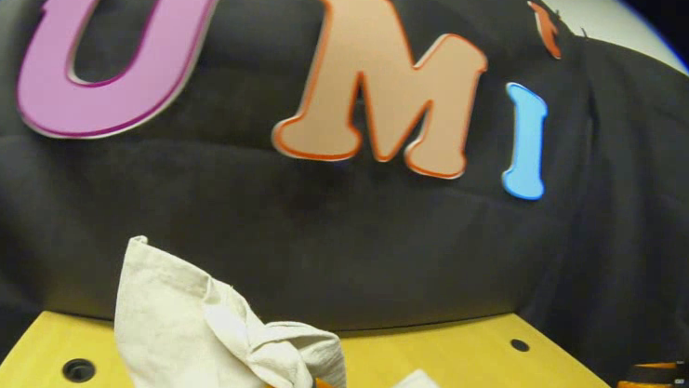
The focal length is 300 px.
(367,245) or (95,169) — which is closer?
(95,169)

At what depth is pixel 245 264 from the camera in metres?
0.35

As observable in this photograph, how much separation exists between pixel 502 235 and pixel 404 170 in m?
0.27

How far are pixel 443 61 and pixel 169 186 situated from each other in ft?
1.28

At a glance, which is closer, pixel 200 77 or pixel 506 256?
pixel 200 77

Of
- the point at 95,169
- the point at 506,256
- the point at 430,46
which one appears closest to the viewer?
the point at 95,169

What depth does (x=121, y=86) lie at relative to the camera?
0.24m

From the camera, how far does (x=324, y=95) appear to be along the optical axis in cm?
32.3

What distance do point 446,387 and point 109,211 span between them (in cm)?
54.8

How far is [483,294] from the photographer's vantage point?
1.750 ft

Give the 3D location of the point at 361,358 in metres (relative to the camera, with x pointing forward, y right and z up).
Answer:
(0.402, 0.035, -0.290)

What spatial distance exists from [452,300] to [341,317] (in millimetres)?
223

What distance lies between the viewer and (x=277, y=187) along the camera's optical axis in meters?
0.34

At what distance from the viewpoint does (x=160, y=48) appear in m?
0.24

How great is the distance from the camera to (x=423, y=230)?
0.43m

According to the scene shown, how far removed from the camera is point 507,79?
1.314 ft

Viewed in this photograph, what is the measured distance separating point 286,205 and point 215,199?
8.5cm

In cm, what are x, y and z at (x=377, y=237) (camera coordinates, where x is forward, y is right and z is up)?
(40.6, 4.6, -6.7)

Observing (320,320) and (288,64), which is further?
(320,320)

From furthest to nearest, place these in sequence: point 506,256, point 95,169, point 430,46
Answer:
1. point 506,256
2. point 430,46
3. point 95,169

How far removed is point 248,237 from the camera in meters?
0.34

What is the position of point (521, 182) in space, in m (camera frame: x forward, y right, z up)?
(0.470, 0.316, 0.039)

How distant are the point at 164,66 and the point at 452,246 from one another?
1.595 ft
